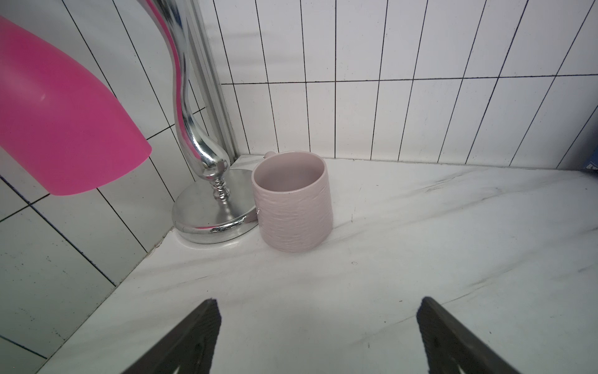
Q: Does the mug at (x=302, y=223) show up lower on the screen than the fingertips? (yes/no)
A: no
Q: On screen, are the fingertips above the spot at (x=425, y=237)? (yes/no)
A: no
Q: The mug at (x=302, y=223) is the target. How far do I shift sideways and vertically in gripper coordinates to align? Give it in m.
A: left: 0.008 m, then down: 0.051 m
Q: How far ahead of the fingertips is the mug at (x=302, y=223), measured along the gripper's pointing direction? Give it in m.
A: about 0.129 m
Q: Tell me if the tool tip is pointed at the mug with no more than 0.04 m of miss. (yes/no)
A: no
